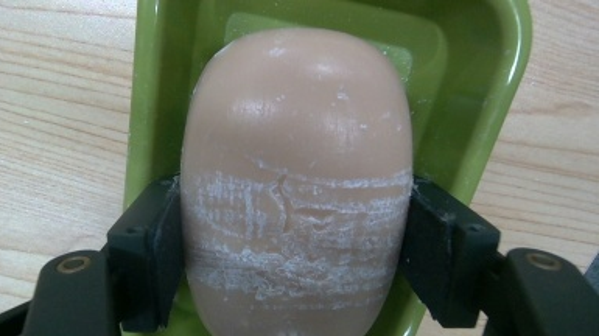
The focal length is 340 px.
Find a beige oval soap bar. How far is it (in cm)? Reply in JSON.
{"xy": [297, 187], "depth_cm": 7.1}
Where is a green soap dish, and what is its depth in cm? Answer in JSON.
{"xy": [476, 100], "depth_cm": 8.7}
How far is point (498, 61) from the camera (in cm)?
8.0
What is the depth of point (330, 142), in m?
0.069
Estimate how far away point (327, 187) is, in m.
0.071
